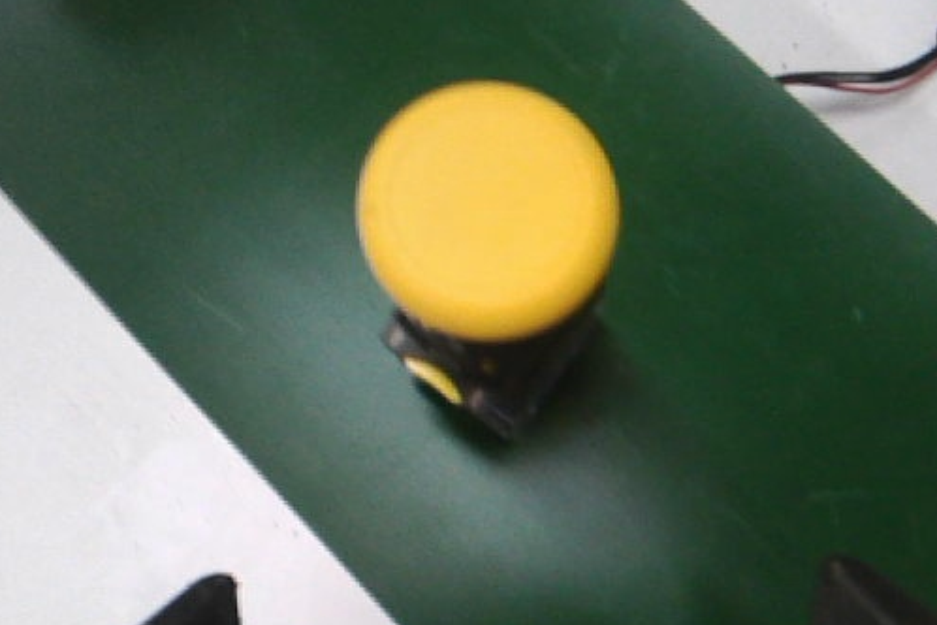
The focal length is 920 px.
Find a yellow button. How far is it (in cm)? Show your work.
Position in the image: (488, 208)
Endpoints: (358, 211), (618, 211)
Span in the image = 618 - 358 = 260 px
True span ~ 3.3 cm
Distance from the camera = focal length * true span / span in the image = 920 * 3.3 / 260 = 11.7 cm
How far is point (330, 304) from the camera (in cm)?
21.0
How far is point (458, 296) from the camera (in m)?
0.115
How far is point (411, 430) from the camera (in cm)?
20.3
